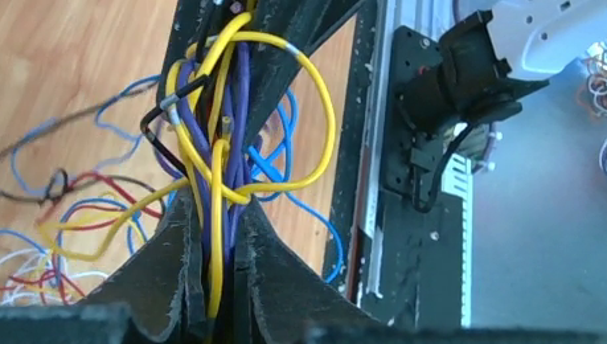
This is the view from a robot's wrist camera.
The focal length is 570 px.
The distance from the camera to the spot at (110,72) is 45.7 cm.
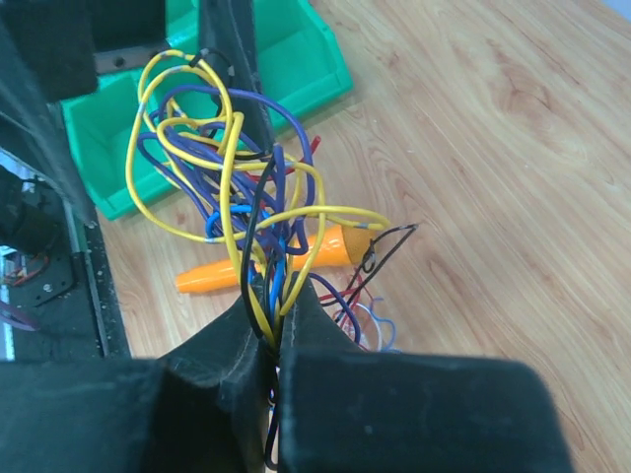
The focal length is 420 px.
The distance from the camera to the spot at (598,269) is 41.6 cm.
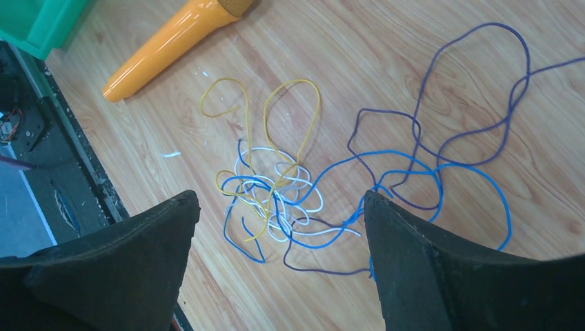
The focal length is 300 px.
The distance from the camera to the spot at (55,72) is 45.6 cm.
